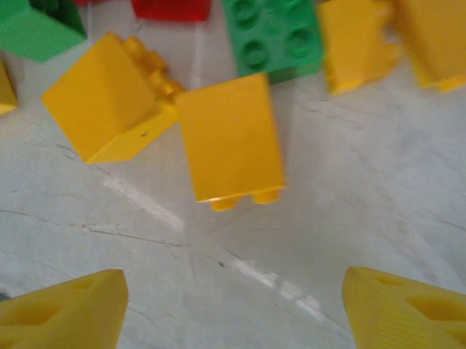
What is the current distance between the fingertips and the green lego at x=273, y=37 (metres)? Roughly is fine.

approx. 0.09 metres

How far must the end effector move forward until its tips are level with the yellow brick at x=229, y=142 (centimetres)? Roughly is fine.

approx. 2 centimetres

